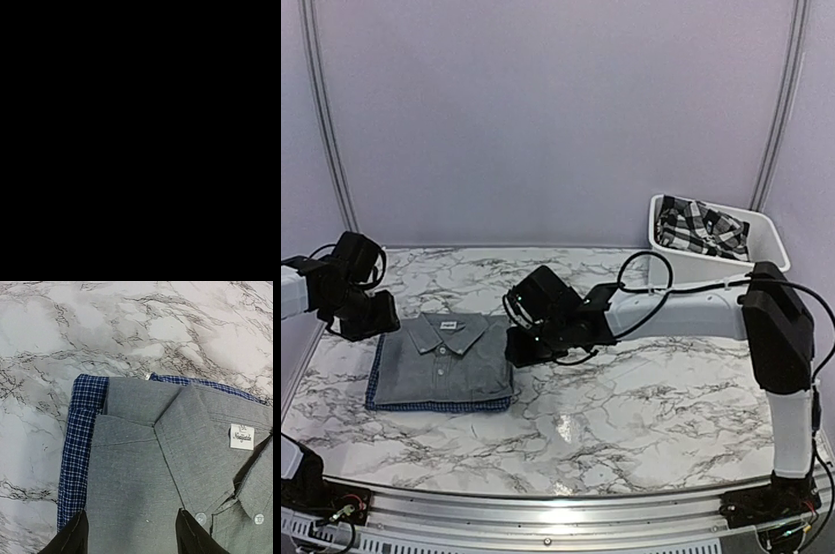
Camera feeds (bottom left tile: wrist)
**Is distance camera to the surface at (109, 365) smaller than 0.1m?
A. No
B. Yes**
A

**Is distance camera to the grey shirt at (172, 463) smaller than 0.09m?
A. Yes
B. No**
B

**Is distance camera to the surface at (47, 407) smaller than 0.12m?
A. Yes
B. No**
B

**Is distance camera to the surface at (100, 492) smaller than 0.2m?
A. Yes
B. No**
A

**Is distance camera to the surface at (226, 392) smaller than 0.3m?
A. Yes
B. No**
A

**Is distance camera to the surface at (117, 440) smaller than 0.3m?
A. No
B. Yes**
B

